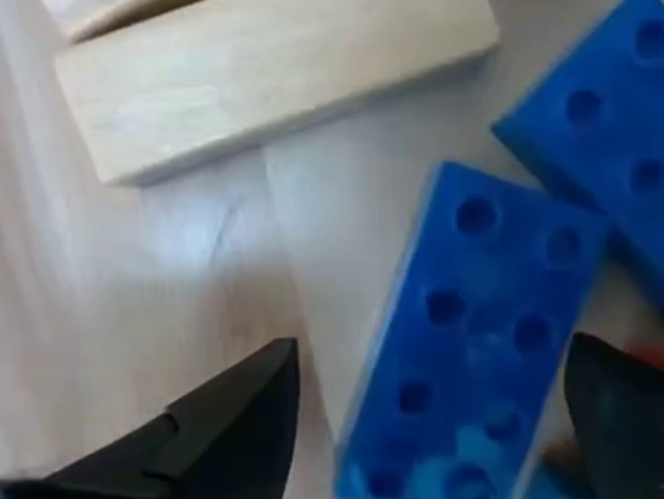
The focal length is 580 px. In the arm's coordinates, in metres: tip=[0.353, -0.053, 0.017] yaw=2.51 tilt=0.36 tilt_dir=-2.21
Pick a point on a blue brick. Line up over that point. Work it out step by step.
Blue brick: pixel (471, 341)
Going straight down, the gripper lands at: (430, 366)
Gap right in the picture ≈ 0.006 m
Gap up in the picture ≈ 0.006 m
Picture right, in the arm's axes = (cos(yaw), sin(yaw)) = (cos(2.51), sin(2.51)) = (-0.807, 0.590)
Picture up, in the arm's axes = (-sin(yaw), cos(yaw)) = (-0.590, -0.807)
Move = gap right × picture right + gap up × picture up = 0.006 × (-0.807, 0.590) + 0.006 × (-0.590, -0.807) = (-0.008, -0.001) m
New position = tip + move = (0.353, -0.053) + (-0.008, -0.001) = (0.345, -0.054) m
Length of the move = √((-0.008)² + (-0.001)²) = 0.008 m
Lined up to begin with (within 0.02 m)? 0.008 < 0.02, so yes
